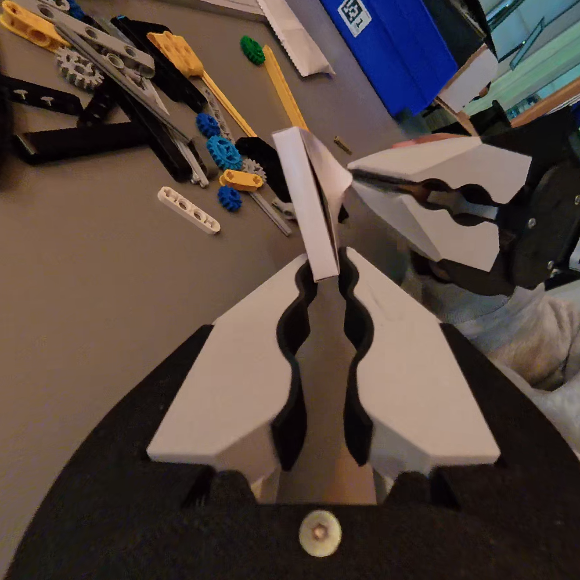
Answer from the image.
The tabletop at pixel column 87, row 282 has a depth from the camera of 14 cm.
From the lens, the small white paper bag at pixel column 306, row 199 is about 11 cm away.
Looking at the spot at column 117, row 463 and the spot at column 70, row 361, what sits nearer the lens is the spot at column 117, row 463.
Depth-wise, of the spot at column 63, row 305 and the spot at column 204, row 144, the nearer is the spot at column 63, row 305.
The distance between the lens and the spot at column 76, row 382 is 12 cm.
Relative to the camera, the spot at column 65, row 265 sits at a depth of 13 cm.
